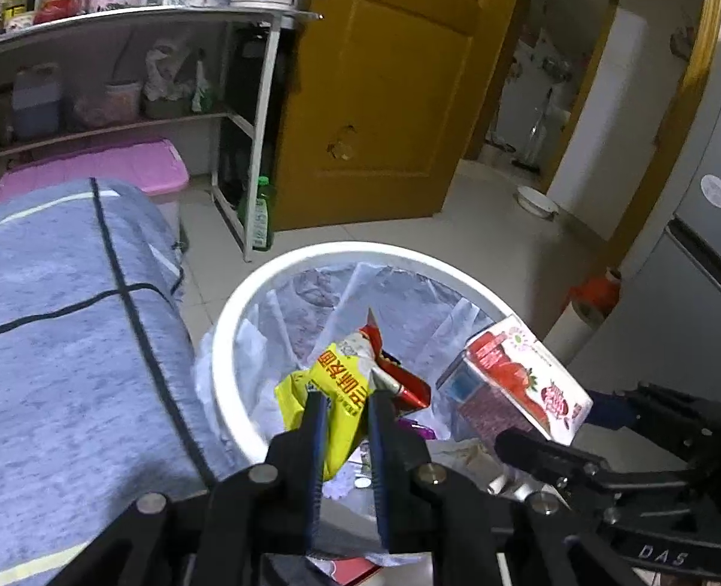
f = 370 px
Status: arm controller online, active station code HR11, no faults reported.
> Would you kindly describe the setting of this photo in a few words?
A room inside a home
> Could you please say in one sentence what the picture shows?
Black robotic grippers are over a white-rimmed, lined trash bin with a yellow wrapper and a strawberry-printed box, beside a blue-covered bed and near an open door.
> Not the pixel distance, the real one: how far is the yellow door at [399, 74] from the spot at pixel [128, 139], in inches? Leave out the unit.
34.3
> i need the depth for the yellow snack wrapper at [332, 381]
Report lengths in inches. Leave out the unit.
4.9
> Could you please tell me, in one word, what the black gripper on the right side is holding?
Box
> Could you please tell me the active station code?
The active station code is HR11.
